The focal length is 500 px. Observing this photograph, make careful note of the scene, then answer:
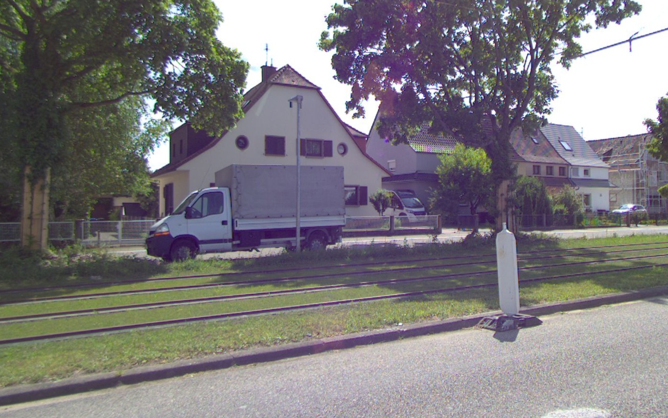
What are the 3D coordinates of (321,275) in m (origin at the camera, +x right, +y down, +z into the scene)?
(-0.26, 1.37, 10.92)

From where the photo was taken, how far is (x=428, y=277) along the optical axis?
10.4m

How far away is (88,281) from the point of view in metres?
10.6

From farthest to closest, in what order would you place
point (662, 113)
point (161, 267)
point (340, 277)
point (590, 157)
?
point (590, 157) → point (662, 113) → point (161, 267) → point (340, 277)

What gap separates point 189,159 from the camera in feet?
92.4

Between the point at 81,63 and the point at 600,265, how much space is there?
579 inches

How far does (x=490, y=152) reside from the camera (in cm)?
2105

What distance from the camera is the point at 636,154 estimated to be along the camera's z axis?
54.5 m

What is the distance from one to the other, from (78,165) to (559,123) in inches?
1965

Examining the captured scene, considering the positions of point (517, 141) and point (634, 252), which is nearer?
point (634, 252)

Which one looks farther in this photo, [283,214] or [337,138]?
[337,138]

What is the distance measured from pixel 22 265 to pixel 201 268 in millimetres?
3744

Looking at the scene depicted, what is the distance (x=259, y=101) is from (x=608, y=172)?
151ft

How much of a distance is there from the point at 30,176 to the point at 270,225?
6219 millimetres

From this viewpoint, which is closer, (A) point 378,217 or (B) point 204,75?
(B) point 204,75

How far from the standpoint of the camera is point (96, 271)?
11817 millimetres

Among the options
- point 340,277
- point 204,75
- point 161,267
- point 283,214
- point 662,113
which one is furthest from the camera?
point 662,113

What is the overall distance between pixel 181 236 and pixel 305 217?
3.78 metres

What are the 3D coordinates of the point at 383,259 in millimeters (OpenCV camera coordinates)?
(1394, 1341, 14058)

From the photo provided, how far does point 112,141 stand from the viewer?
2041cm

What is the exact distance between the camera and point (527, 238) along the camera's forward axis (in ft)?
62.6

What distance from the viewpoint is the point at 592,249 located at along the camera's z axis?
51.9ft

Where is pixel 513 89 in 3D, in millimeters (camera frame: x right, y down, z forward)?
(8982, -5726, 24330)
